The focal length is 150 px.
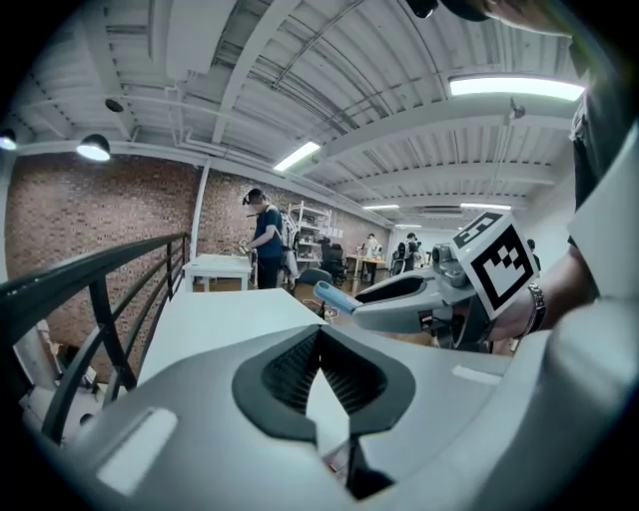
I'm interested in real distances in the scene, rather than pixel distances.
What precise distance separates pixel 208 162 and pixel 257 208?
2.175 meters

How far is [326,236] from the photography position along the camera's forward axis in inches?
184.34

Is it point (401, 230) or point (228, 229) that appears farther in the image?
point (401, 230)

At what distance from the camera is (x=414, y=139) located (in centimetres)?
197.9

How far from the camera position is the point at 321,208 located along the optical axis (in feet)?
15.246

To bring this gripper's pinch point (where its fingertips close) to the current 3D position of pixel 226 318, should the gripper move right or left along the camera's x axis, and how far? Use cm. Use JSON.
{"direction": "left", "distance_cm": 36.7}

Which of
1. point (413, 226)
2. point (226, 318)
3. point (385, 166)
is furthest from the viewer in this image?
point (413, 226)

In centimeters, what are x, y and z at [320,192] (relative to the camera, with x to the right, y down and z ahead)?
(2.0, -186.1, 437.6)

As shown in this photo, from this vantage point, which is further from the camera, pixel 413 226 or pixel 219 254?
pixel 413 226

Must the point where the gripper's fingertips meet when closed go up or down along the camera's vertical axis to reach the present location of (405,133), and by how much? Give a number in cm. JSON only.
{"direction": "up", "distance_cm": 170.6}

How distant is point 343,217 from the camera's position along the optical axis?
5068 millimetres

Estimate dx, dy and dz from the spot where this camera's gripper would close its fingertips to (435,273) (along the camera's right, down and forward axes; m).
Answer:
(0.125, -0.030, 0.038)

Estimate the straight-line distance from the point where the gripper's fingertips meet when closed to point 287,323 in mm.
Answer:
511

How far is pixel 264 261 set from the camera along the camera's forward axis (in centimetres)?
169.4

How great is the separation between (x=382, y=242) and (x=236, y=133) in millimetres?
6111

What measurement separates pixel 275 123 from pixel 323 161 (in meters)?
1.181

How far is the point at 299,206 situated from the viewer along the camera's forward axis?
3.816 metres

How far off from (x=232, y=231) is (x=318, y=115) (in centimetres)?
281.8

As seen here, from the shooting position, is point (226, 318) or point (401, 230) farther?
point (401, 230)

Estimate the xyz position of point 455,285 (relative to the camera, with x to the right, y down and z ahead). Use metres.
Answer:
(0.118, 0.029, 0.104)

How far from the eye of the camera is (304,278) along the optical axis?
1623 millimetres

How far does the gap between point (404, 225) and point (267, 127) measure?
5520mm

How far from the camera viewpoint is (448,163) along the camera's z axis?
2302 mm

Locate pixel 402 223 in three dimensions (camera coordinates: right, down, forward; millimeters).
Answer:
(3278, -1210, 5504)

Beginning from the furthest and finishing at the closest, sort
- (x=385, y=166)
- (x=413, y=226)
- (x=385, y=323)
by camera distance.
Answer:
1. (x=413, y=226)
2. (x=385, y=166)
3. (x=385, y=323)

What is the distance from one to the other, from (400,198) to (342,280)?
3487mm

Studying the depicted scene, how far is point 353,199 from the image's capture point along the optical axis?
16.612 feet
